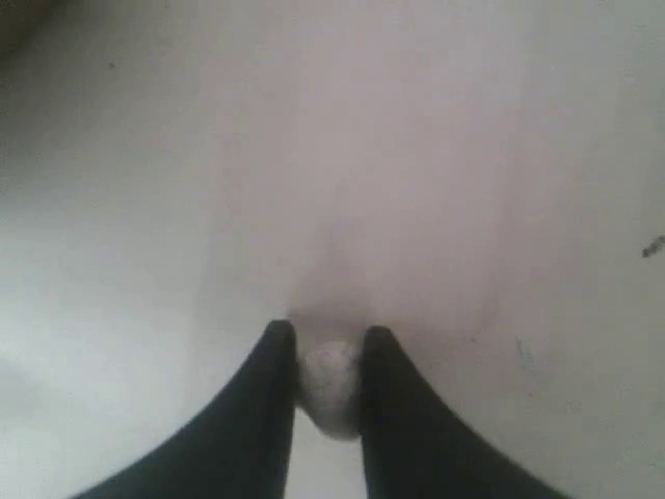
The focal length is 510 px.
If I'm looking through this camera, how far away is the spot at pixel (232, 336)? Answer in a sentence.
Measured from the camera, the spot at pixel (232, 336) is 12.2 centimeters away.
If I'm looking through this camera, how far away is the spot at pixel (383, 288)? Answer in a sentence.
Measured from the camera, the spot at pixel (383, 288) is 12.2 centimeters away.
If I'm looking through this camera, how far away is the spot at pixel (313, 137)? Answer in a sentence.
Measured from the camera, the spot at pixel (313, 137) is 12.0 centimeters away.
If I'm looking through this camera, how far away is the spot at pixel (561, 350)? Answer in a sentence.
Measured from the camera, the spot at pixel (561, 350) is 12.4 centimeters away.
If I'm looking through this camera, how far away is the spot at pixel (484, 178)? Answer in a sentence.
Measured from the camera, the spot at pixel (484, 178) is 12.1 centimeters away.
